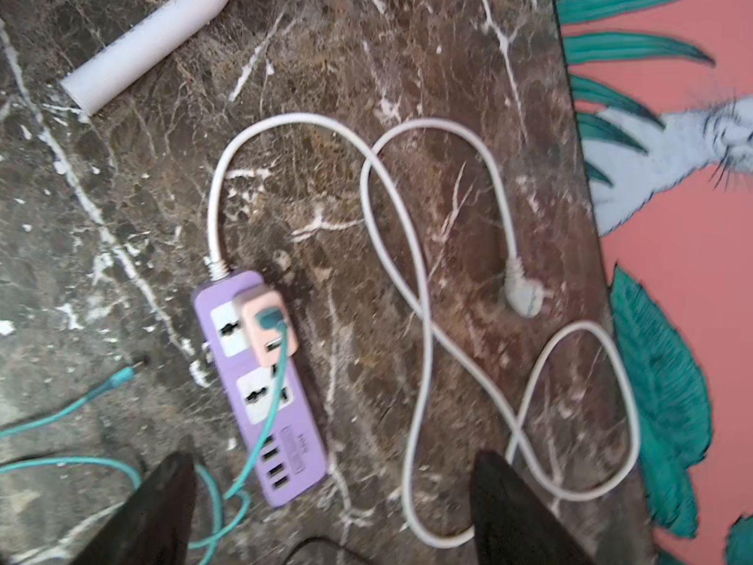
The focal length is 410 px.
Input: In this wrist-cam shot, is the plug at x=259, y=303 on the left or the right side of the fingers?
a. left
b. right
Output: a. left
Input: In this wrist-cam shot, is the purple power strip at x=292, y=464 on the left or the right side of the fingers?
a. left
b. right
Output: a. left
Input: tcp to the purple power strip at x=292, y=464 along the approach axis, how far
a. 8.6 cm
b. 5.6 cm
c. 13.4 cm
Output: c. 13.4 cm
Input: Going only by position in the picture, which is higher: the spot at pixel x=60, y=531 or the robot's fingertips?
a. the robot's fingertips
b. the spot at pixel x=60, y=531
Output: a. the robot's fingertips
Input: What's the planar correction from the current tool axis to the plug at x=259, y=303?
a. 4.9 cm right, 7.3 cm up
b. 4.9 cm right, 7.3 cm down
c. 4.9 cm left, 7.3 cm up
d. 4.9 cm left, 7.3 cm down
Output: d. 4.9 cm left, 7.3 cm down
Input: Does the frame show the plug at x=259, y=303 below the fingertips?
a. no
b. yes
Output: a. no
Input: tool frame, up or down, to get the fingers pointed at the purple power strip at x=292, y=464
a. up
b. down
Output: b. down
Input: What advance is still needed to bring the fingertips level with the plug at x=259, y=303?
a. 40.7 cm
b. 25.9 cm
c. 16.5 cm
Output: c. 16.5 cm
